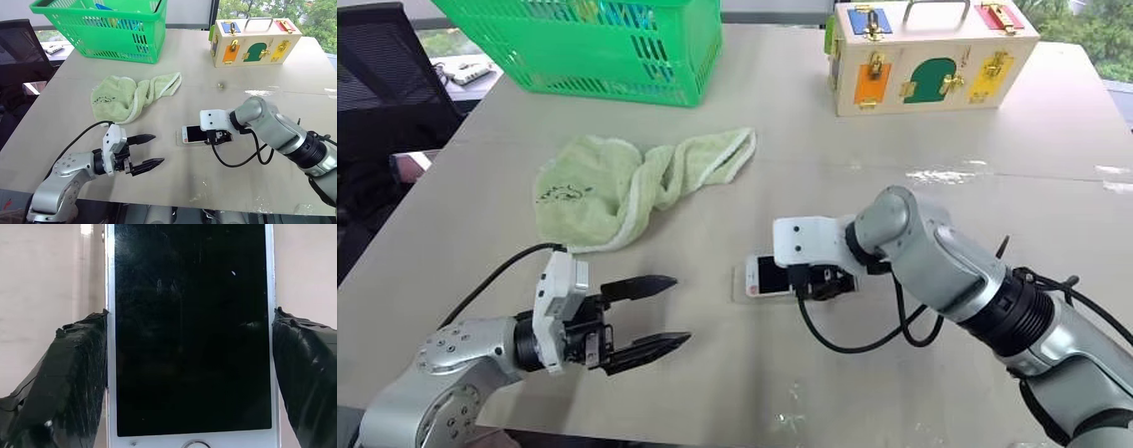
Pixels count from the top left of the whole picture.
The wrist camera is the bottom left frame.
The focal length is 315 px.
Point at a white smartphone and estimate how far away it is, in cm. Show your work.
Pixel: (188, 302)
Edges: (105, 302), (274, 298)
Size in the image = √((274 - 105)² + (302 - 298)²) = 169 px
Real size ≈ 5.2 cm
Depth = focal length · real size / size in the image = 315 · 5.2 / 169 = 9.7 cm
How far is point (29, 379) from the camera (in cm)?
6.5
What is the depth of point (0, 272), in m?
0.11
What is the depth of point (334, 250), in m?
0.12
